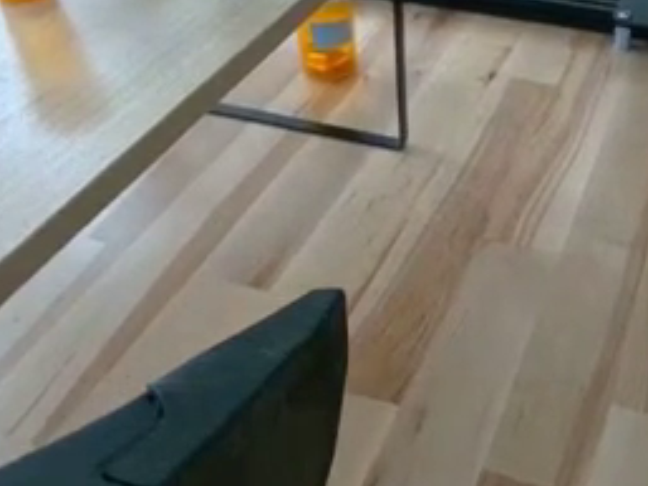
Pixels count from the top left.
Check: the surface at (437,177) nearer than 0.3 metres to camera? No
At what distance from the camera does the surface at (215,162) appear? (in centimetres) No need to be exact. 52 centimetres
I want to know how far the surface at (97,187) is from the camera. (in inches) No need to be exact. 11 inches
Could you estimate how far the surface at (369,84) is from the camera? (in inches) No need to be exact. 23 inches
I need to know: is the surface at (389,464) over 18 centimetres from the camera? Yes
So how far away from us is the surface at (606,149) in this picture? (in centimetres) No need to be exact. 49 centimetres
